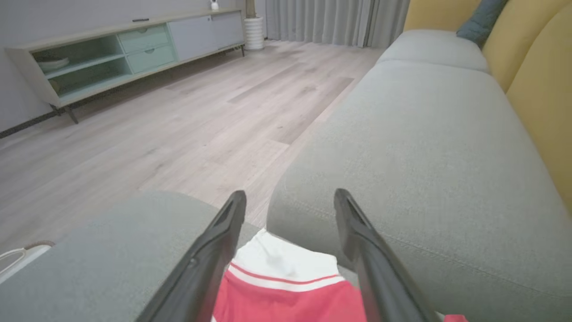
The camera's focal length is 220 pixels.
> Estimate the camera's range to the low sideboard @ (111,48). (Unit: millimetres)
It's 1603 millimetres away.
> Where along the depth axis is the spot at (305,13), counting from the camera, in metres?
That's 3.085 metres.
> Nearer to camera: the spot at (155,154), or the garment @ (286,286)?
The garment @ (286,286) is nearer.
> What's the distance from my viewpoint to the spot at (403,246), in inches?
14.4 inches.
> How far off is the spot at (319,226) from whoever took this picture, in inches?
The camera is 16.8 inches from the spot at (319,226).
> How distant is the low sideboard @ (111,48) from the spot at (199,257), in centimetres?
About 224.4 centimetres apart.
